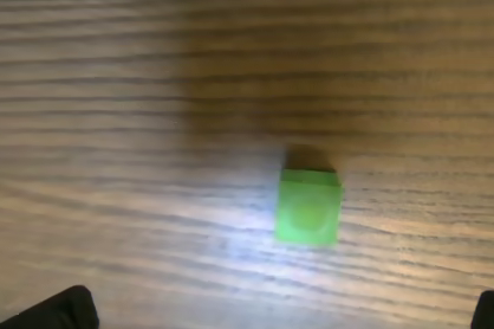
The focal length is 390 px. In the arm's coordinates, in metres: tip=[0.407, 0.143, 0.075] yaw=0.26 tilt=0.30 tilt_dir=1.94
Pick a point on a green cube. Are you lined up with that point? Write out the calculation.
Green cube: at (311, 191)
Going straight down, the gripper lands at: (290, 230)
Offset right in the picture ≈ 0.009 m
Offset up in the picture ≈ 0.017 m
Picture right, in the arm's axes = (cos(yaw), sin(yaw)) = (cos(0.26), sin(0.26)) = (0.966, 0.257)
Picture up, in the arm's axes = (-sin(yaw), cos(yaw)) = (-0.257, 0.966)
Move = offset right × picture right + offset up × picture up = 0.009 × (0.966, 0.257) + 0.017 × (-0.257, 0.966) = (0.004, 0.019) m
Target = tip + move = (0.407, 0.143) + (0.004, 0.019) = (0.411, 0.162) m
Distance to move = √(0.004² + 0.019²) = 0.019 m
Lined up (within 0.02 m)? 0.019 < 0.02, so yes
